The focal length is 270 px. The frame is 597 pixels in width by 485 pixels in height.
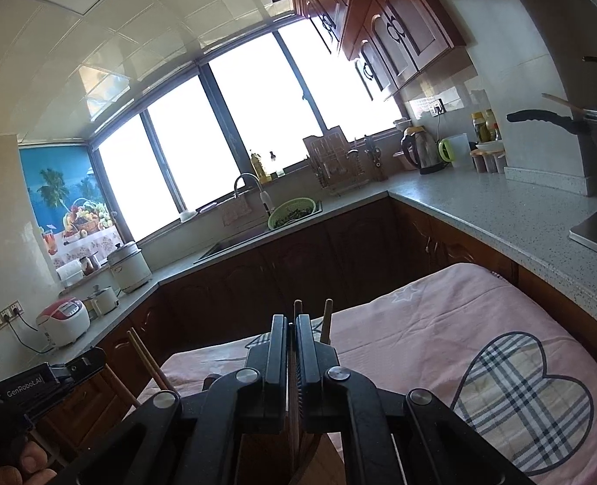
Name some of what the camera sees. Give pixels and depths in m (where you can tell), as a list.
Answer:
- grey counter (500, 211): 0.513 m
- dark wooden chopstick (297, 305)

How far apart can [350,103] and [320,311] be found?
152.0 centimetres

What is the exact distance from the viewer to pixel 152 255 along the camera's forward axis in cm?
213.2

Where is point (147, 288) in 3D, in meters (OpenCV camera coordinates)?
(-0.926, 0.277, 1.446)

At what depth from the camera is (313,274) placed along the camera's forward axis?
142.0cm

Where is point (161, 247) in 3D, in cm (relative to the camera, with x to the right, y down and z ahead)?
(-118.2, 3.9, 209.9)

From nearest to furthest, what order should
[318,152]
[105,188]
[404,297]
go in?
[404,297] < [318,152] < [105,188]

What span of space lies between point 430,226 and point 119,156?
256.8 centimetres

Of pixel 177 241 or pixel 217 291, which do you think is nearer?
pixel 217 291

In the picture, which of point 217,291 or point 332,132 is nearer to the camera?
point 217,291

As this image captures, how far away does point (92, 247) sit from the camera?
1746 mm

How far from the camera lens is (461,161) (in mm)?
1021

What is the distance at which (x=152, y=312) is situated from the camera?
135.8cm

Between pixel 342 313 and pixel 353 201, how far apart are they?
90.0 centimetres

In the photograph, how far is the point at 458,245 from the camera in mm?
657

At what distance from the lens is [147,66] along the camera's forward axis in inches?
58.38

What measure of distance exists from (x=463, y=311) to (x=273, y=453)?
0.354 meters

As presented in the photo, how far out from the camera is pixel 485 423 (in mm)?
182
